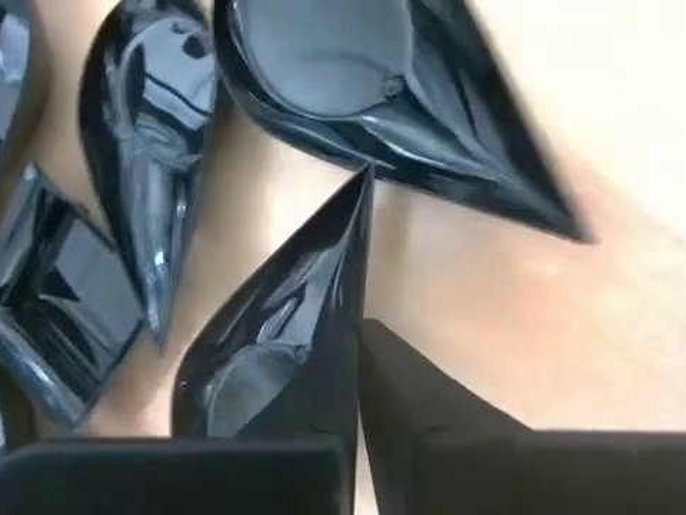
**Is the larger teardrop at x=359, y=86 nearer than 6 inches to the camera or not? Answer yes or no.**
Yes

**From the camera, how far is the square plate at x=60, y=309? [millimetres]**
143

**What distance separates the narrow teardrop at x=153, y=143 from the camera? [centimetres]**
11.7

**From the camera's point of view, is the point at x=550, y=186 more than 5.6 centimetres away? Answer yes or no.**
Yes

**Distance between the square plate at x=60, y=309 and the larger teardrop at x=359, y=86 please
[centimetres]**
11.6

